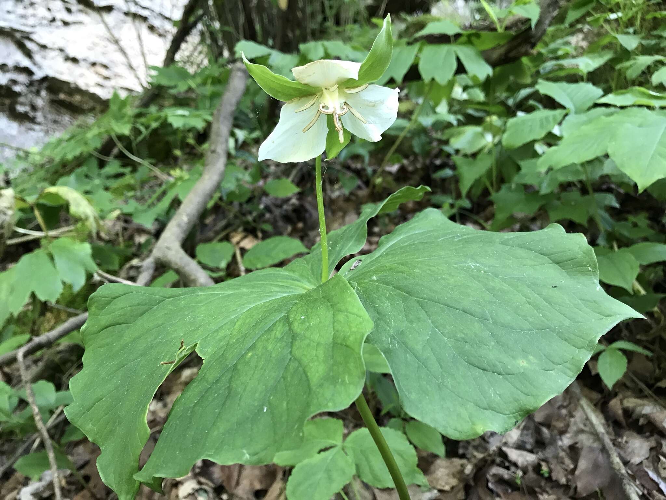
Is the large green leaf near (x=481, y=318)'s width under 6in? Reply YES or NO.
YES
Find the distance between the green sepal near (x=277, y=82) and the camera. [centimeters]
18.6
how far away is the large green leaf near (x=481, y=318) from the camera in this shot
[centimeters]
17.8
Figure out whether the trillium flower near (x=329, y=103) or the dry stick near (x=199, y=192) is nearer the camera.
trillium flower
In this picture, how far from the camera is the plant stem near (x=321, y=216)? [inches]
8.4
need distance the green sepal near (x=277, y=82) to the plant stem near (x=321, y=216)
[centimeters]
6.4
